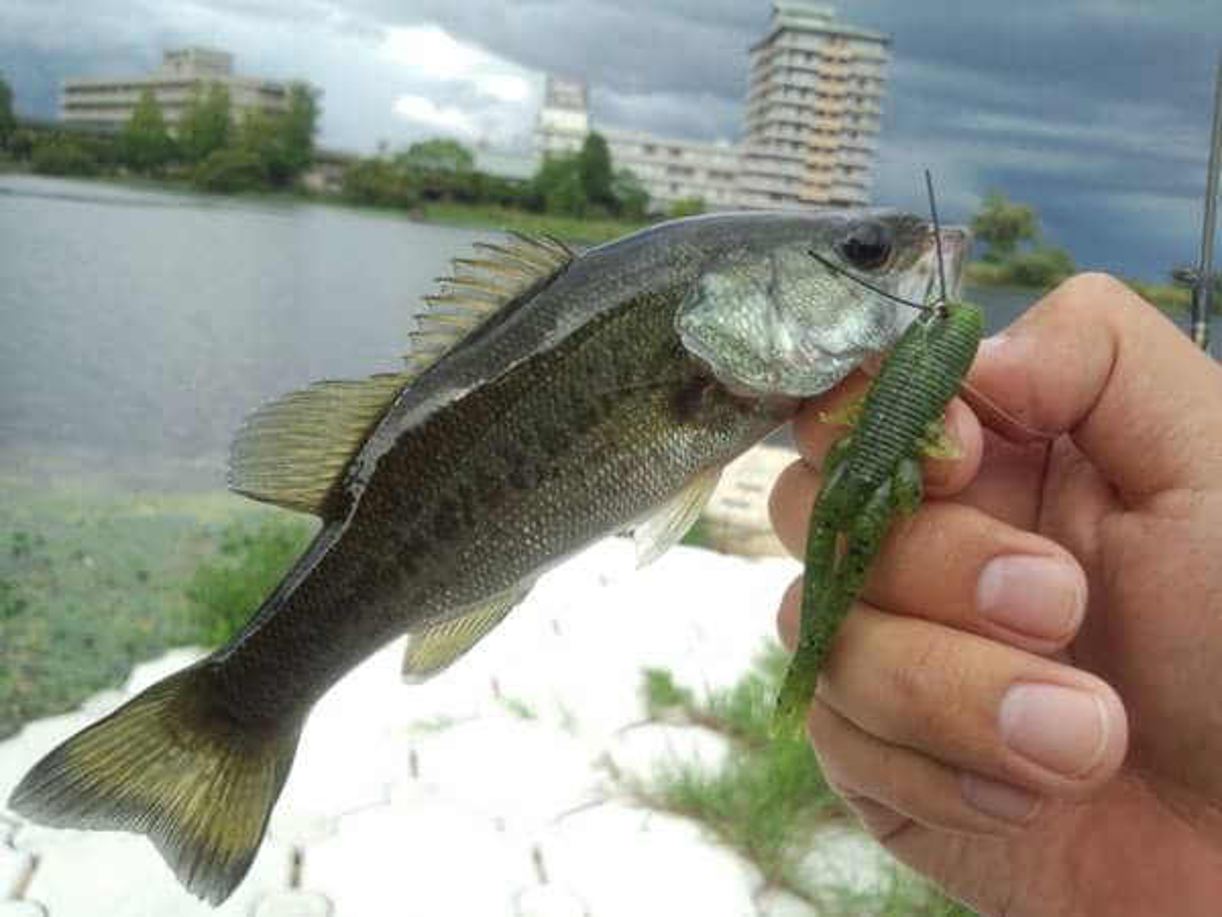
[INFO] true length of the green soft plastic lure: 80 millimeters.
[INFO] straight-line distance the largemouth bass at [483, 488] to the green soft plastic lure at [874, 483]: 70 millimeters.
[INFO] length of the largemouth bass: 190 millimeters.
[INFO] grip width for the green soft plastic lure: 18 millimeters.
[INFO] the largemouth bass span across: 45 millimeters.
